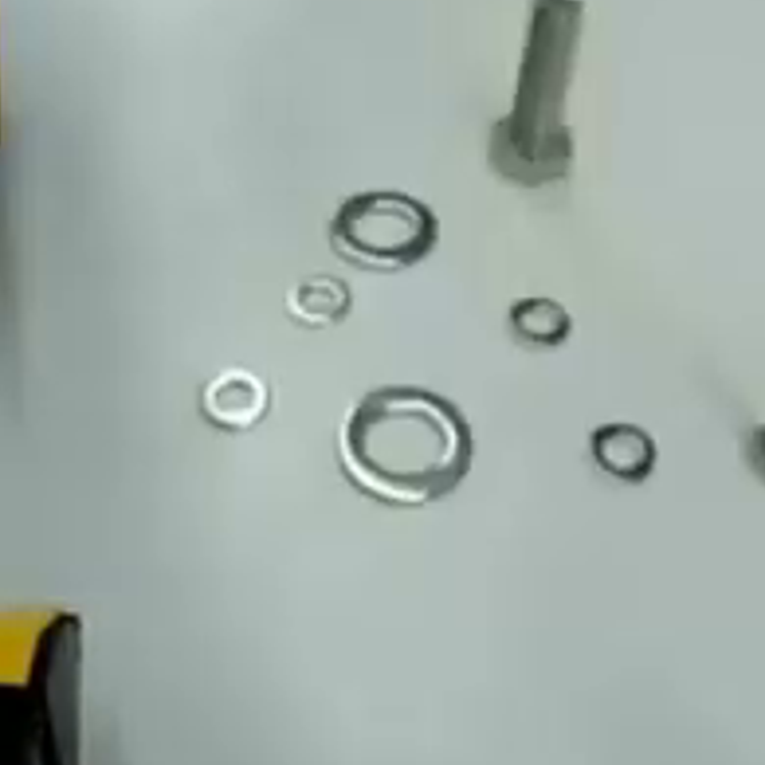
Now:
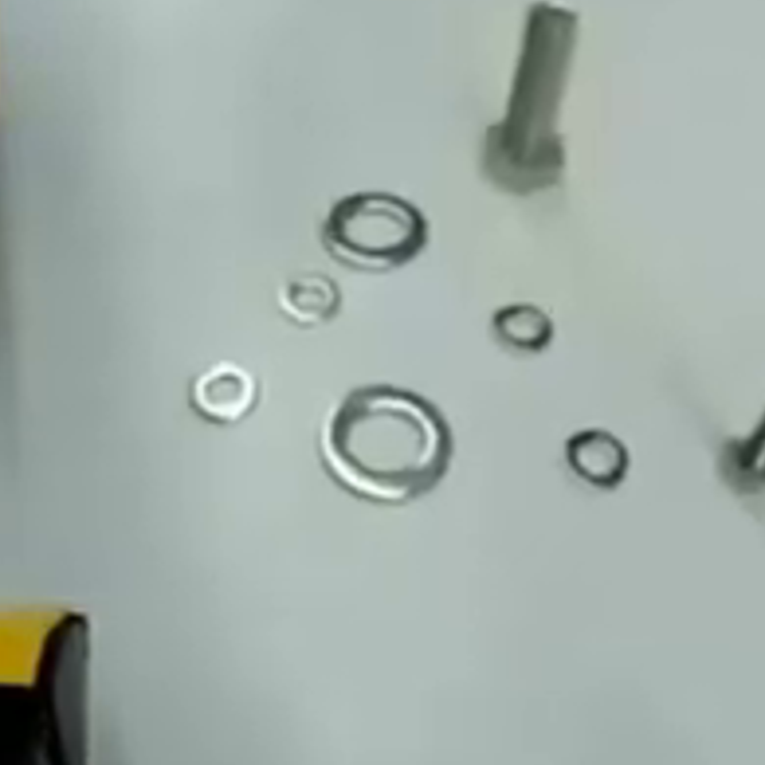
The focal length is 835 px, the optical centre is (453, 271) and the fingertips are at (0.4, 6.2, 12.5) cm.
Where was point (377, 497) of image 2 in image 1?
[396, 499]
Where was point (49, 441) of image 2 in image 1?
[59, 454]
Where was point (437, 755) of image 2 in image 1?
[467, 762]
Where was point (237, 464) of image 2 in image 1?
[250, 470]
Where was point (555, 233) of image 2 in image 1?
[566, 225]
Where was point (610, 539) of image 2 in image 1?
[633, 532]
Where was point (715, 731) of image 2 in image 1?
[751, 725]
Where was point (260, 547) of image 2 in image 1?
[278, 555]
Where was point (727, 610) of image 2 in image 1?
[759, 600]
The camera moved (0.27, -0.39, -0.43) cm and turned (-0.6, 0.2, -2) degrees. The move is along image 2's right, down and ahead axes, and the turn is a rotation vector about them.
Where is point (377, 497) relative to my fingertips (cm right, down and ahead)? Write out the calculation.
In image 1: (396, 499)
Lens distortion: small
Without the rotation = (396, 499) rotated by (0.6, -0.2, 2) degrees = (385, 488)
Shift in y = 488 - 497 = -9 px, too small to triangulate
Depth ≈ 21.2 cm
Right of the camera ≈ -2.0 cm
Down from the camera ≈ 5.9 cm
Offset = (right, down, depth) - fingertips = (-2.0, 5.9, 21.2) - (0.4, 6.2, 12.5) = (-2.4, -0.3, 8.7) cm
Would the fingertips close on that exact spot? no
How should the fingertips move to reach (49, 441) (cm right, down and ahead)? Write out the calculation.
In image 1: (59, 454)
Lens distortion: too large to triangulate
Depth ≈ 20.8 cm
Right of the camera ≈ -11.2 cm
Down from the camera ≈ 4.7 cm
Offset = (right, down, depth) - fingertips = (-11.2, 4.7, 20.8) - (0.4, 6.2, 12.5) = (-11.6, -1.5, 8.3) cm
Would the fingertips close on that exact spot? no
